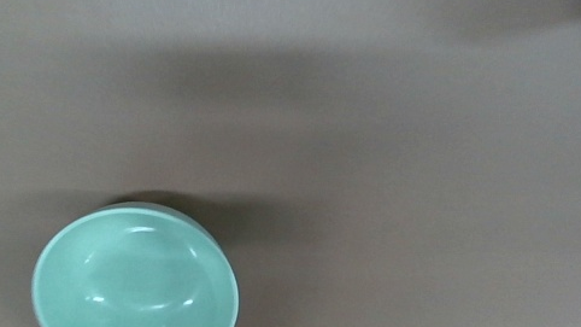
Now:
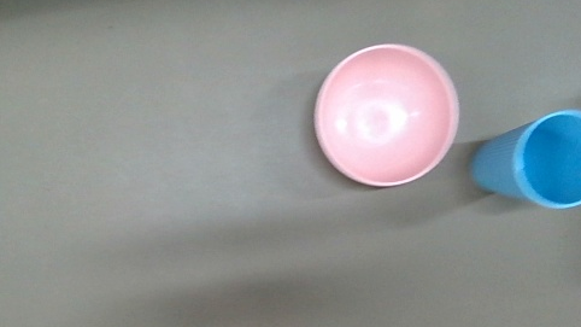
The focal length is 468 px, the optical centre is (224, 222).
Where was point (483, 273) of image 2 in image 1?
[560, 146]
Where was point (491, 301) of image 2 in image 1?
[552, 190]
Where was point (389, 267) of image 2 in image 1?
[416, 109]
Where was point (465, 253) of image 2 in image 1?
[545, 109]
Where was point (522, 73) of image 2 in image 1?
out of view
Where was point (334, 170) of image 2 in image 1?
out of view
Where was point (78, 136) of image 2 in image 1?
out of view
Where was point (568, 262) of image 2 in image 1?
out of view
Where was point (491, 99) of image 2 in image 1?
out of view
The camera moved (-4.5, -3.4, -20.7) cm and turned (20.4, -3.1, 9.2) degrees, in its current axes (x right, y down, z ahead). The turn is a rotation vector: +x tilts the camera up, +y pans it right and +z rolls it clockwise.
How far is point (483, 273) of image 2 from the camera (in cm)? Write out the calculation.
Same point in image 1: (560, 146)
Lens distortion: small
With the camera's turn undone = (560, 146) rotated by (-20.4, 3.1, -9.2) degrees = (591, 257)
Parallax in x = 591 − 483 = 108 px
Pixels from centre = 591 − 224 = 367 px
Depth = (focal length × move right − pixels from centre × move ahead) / parallax = (468 × (-4.5) − 367 × (-20.7)) / 108 = (-2106 − (-7596.9)) / 108 = 5490.9 / 108 = 50.8 cm
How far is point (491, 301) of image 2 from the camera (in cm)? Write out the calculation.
Same point in image 1: (552, 190)
Lens distortion: small
With the camera's turn undone = (552, 190) rotated by (-20.4, 3.1, -9.2) degrees = (602, 303)
Parallax in x = 602 − 491 = 111 px
Pixels from centre = 602 − 224 = 378 px
Depth = (focal length × move right − pixels from centre × move ahead) / parallax = (468 × (-4.5) − 378 × (-20.7)) / 111 = (-2106 − (-7824.6)) / 111 = 5718.6 / 111 = 51.5 cm
